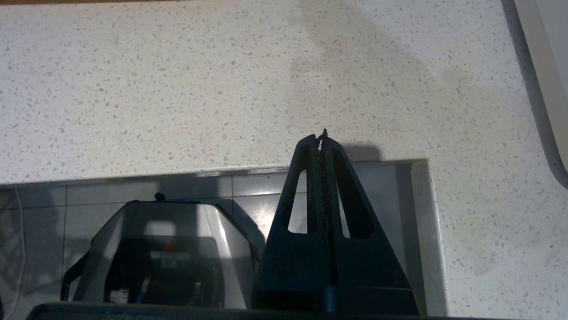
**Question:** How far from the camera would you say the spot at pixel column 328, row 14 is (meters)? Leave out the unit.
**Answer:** 0.27

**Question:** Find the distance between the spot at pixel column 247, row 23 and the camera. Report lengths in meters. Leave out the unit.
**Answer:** 0.27

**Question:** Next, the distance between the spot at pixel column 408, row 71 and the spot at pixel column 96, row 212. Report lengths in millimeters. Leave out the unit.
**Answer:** 1162

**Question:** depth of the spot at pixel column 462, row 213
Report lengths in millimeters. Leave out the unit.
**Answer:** 234

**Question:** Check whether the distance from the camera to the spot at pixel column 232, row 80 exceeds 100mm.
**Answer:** yep

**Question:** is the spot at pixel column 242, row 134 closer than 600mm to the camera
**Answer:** yep

